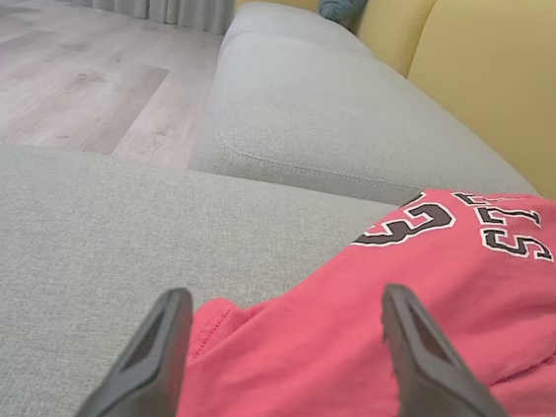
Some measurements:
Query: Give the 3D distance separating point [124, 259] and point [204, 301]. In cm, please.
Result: 6.5 cm
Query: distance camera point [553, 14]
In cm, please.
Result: 94.7 cm
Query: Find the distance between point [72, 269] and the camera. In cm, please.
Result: 29.6 cm
